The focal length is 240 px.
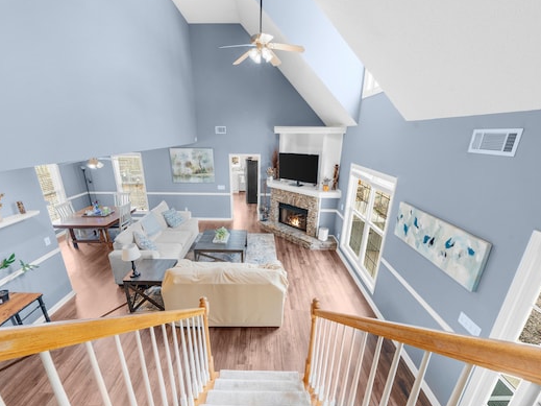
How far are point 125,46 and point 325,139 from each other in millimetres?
4103

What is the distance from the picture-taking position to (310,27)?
408cm

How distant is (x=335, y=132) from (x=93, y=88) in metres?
4.45

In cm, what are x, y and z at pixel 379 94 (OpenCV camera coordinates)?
(174, -173, 387)

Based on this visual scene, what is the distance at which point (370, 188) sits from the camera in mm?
4300

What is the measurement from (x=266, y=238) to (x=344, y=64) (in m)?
4.11

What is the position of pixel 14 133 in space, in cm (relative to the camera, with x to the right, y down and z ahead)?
(-215, -58, 194)

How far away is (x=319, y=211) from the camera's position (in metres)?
5.76

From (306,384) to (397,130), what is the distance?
327cm

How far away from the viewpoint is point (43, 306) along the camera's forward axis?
2944mm

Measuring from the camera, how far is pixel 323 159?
5720mm

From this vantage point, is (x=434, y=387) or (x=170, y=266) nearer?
(x=434, y=387)

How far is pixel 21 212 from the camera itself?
10.7ft

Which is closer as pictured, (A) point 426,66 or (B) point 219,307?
(A) point 426,66

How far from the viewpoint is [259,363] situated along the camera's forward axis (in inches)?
112

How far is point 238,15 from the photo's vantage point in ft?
18.5

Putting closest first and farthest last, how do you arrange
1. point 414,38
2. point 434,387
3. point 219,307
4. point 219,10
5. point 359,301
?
point 414,38, point 434,387, point 219,307, point 359,301, point 219,10

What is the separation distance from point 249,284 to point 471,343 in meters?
2.68

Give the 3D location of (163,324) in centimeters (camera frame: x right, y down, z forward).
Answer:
(-58, 65, 124)

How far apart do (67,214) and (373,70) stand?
24.0 ft

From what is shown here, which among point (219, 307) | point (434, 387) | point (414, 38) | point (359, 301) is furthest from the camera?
point (359, 301)

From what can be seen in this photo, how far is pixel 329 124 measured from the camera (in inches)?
247

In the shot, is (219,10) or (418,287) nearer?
(418,287)
